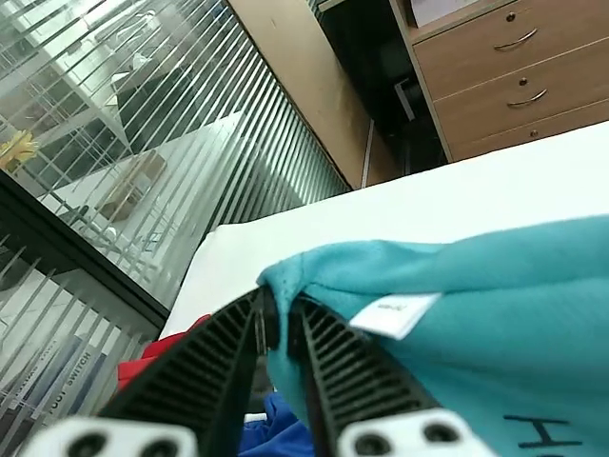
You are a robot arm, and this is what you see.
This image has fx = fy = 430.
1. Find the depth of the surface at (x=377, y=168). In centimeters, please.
180.5 centimeters
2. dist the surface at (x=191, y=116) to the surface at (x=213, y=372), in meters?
1.004 meters
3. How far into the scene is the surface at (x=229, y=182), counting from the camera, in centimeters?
103.4 centimeters
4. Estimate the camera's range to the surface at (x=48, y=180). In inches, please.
27.3 inches
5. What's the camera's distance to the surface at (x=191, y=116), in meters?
1.020 meters
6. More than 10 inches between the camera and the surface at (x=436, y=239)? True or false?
True
